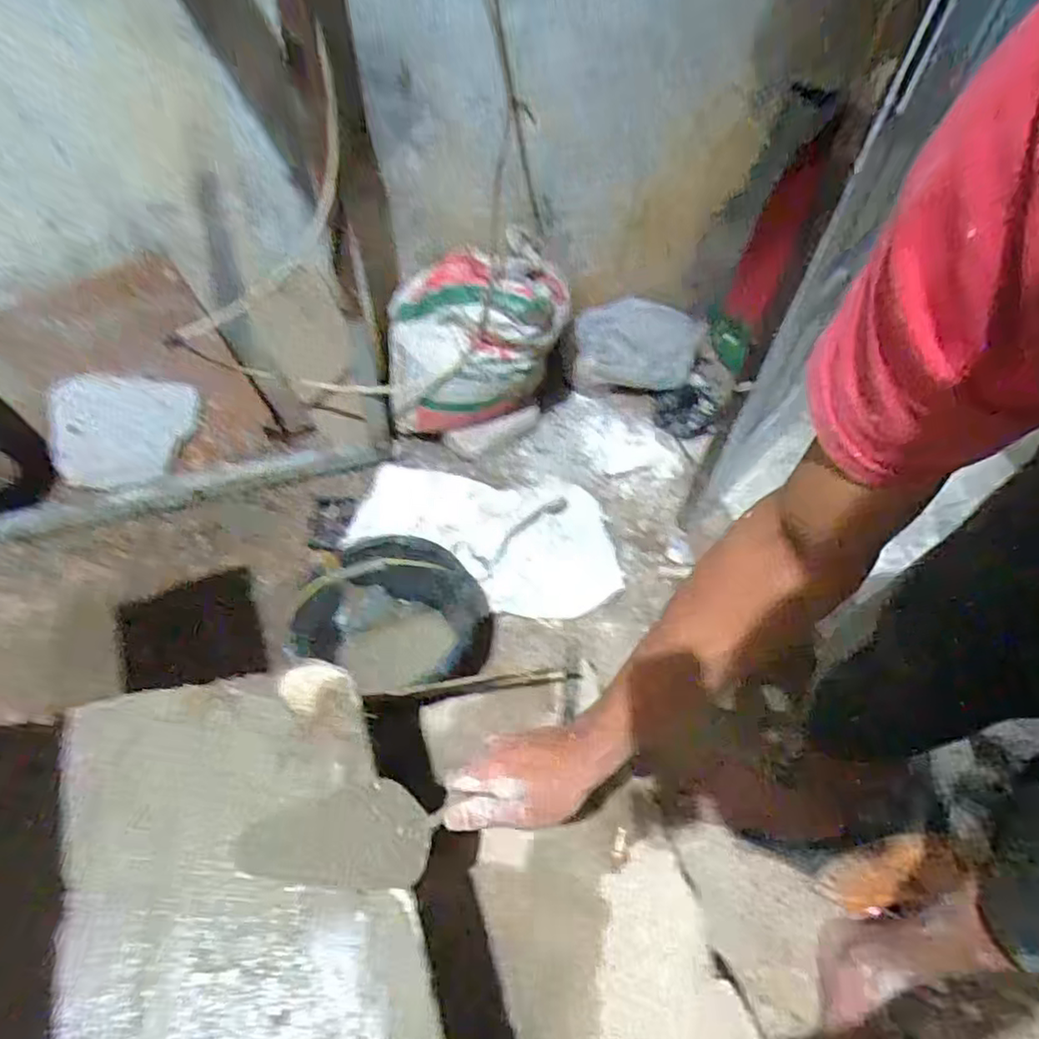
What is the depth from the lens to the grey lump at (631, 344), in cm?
151.5
